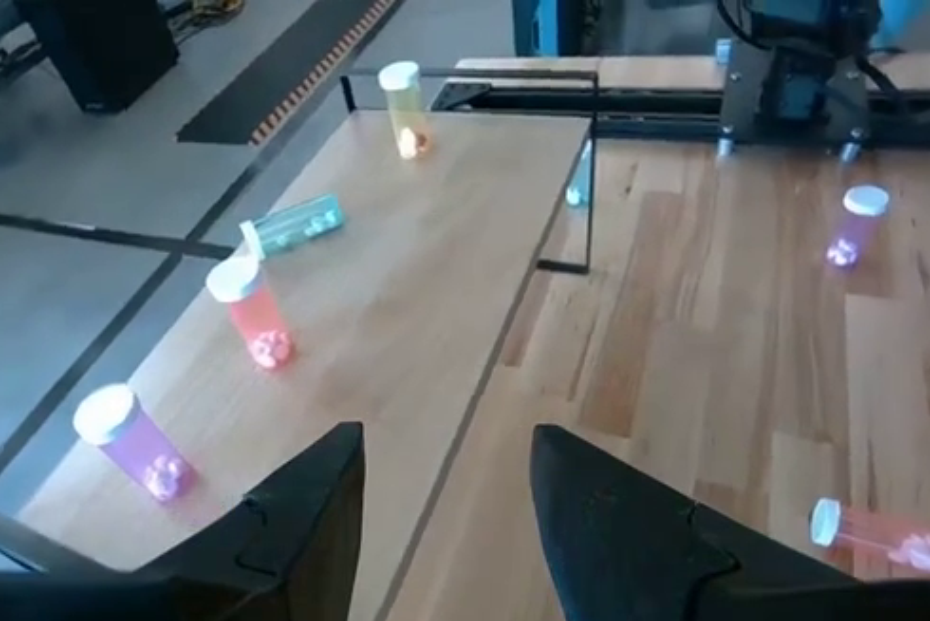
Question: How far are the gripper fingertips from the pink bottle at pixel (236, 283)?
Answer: Distance is 8 inches.

